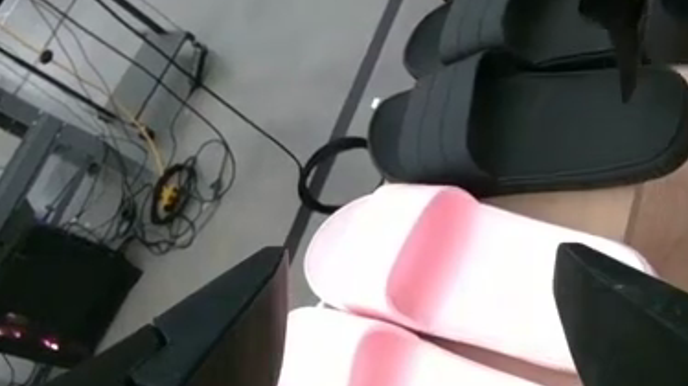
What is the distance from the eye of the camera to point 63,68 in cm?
274.6

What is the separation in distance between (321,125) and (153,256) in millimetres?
910

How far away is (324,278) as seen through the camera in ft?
1.438

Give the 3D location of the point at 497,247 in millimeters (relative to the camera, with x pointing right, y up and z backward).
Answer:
(97, -34, -375)

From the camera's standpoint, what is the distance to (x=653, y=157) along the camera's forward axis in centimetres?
34.4

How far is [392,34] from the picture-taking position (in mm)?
2160

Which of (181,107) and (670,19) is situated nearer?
(670,19)

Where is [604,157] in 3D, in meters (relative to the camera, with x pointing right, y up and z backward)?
(0.161, 0.022, -0.363)

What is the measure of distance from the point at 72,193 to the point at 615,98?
266.9 centimetres

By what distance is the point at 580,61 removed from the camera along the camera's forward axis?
15.88 inches

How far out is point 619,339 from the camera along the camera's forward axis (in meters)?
0.083

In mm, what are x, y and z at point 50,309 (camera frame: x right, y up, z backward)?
(-1103, -437, -2289)

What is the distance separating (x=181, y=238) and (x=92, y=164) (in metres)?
0.608

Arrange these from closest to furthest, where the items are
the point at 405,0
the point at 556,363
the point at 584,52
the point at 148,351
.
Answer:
the point at 148,351
the point at 556,363
the point at 584,52
the point at 405,0

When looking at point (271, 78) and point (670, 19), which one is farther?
point (271, 78)

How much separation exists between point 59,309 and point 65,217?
0.489 metres

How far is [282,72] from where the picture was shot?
2.490m

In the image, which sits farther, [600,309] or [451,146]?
[451,146]

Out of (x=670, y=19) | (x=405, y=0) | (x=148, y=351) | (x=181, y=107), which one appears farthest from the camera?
(x=181, y=107)

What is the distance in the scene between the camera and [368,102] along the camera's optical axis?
6.838 feet

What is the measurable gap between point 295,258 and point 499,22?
5.314 feet

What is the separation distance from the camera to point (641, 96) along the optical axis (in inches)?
14.35

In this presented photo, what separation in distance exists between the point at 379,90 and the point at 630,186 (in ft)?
5.752
